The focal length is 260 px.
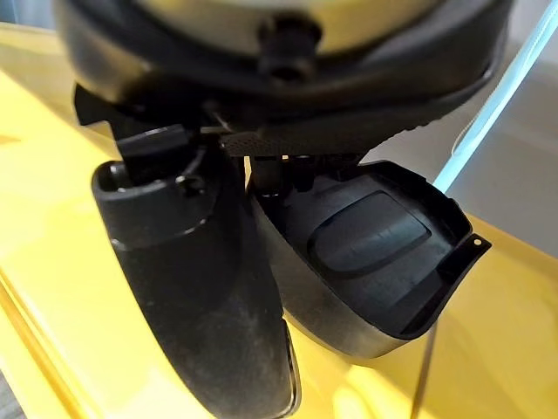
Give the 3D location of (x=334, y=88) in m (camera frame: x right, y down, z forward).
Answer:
(0.010, -0.024, 0.049)

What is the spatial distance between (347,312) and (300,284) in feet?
0.07

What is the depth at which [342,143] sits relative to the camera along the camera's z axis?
0.07 meters

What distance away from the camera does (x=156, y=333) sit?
6.5 cm

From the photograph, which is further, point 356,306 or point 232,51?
point 356,306

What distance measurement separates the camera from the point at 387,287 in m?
0.14

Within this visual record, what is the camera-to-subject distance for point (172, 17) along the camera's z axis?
0.137 feet

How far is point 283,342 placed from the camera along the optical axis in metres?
0.08

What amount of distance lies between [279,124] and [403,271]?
5.23 inches

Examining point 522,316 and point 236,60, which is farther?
point 522,316

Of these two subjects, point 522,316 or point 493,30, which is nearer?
point 493,30

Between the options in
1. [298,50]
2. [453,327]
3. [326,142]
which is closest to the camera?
[298,50]

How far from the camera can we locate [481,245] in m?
0.19

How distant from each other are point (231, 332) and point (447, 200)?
0.21m

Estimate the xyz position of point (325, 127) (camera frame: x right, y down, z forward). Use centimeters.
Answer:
(1.0, -2.0, 5.8)

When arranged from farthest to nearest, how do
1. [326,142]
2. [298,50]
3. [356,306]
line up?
[356,306] > [326,142] > [298,50]

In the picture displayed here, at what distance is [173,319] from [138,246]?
2.0 centimetres

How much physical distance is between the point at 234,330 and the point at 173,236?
29 mm

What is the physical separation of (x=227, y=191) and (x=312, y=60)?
0.03m

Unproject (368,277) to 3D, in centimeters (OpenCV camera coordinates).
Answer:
(4.7, 3.1, 13.9)

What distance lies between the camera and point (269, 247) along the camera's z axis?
0.09m

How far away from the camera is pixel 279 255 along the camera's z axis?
0.313 ft

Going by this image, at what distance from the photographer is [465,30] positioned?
4.3cm
